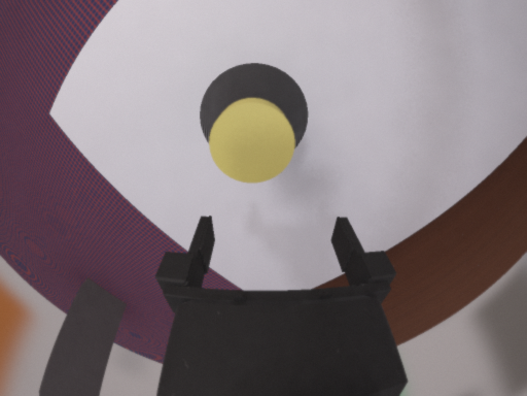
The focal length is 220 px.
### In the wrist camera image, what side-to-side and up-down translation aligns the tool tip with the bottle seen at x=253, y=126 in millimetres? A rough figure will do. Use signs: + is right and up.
-11, +68

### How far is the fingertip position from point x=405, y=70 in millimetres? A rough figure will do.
231

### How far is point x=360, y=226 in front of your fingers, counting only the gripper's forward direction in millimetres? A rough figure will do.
133

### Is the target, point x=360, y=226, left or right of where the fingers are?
right

